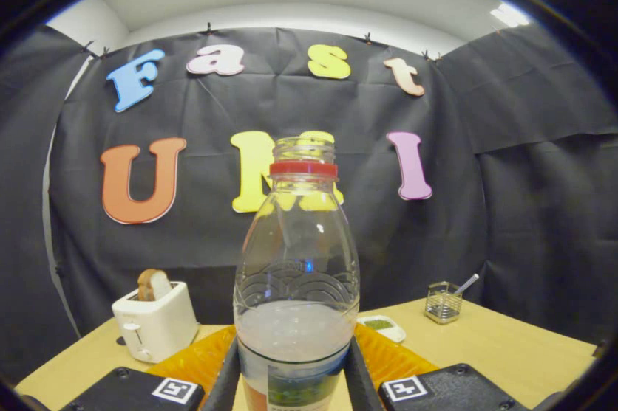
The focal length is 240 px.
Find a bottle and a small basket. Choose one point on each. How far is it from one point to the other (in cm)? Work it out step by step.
Bottle: at (298, 268), depth ~ 9.3 cm
Small basket: at (442, 305), depth ~ 51.7 cm
Gap across the image ~ 44.2 cm
Depth gap = 51.7 - 9.3 = 42.4 cm
Straight-line distance = sqrt(gap across the image**2 + depth gap**2) = sqrt(44.2**2 + 42.4**2) = 61.2 cm
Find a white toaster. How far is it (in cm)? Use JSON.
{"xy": [156, 322], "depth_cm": 38.1}
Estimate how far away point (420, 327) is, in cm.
50.9
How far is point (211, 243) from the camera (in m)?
0.672
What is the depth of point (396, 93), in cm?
82.1
